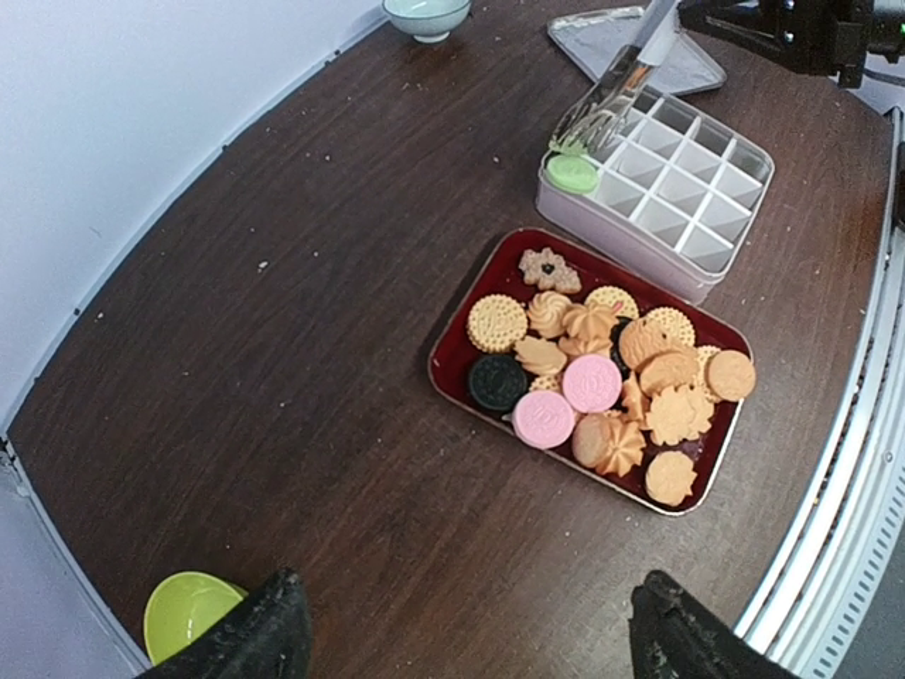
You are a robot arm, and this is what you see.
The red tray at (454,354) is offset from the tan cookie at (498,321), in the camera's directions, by 3 centimetres left, 3 centimetres down and 0 centimetres back.
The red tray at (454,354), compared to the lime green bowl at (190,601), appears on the right side in the image.
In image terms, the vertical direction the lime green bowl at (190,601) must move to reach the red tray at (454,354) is up.
